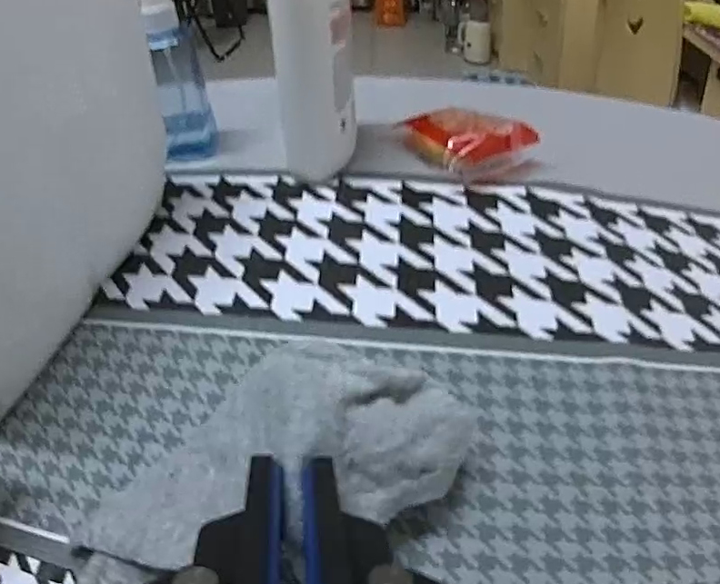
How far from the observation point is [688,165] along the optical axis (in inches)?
13.76

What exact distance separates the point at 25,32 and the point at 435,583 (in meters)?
0.215

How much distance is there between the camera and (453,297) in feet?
0.809

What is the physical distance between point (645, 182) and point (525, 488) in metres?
0.243

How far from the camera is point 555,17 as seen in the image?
5.104 ft

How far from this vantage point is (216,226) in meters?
0.290

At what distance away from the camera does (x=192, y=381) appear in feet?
0.695

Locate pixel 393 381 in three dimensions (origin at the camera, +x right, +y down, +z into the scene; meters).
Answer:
(0.010, 0.025, 0.155)

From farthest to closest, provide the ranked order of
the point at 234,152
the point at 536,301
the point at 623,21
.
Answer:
the point at 623,21 > the point at 234,152 > the point at 536,301

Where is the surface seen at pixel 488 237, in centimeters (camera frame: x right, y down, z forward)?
(6.6, -2.8, 28.1)

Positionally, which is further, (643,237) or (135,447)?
(643,237)

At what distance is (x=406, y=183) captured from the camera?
31.7 centimetres

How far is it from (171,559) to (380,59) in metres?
2.740

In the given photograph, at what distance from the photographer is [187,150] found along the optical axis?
1.130 feet

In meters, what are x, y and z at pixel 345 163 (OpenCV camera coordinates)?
(-0.008, -0.078, 0.332)

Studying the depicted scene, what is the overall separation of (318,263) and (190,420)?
100mm

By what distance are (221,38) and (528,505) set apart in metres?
3.302

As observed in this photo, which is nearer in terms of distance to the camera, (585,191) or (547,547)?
(547,547)

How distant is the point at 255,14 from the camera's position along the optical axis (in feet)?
11.001

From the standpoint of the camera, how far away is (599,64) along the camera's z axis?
3.752 feet

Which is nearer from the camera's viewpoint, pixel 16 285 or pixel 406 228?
pixel 16 285

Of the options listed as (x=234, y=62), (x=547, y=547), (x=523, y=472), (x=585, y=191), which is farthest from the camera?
(x=234, y=62)

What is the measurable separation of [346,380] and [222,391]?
8.1 cm
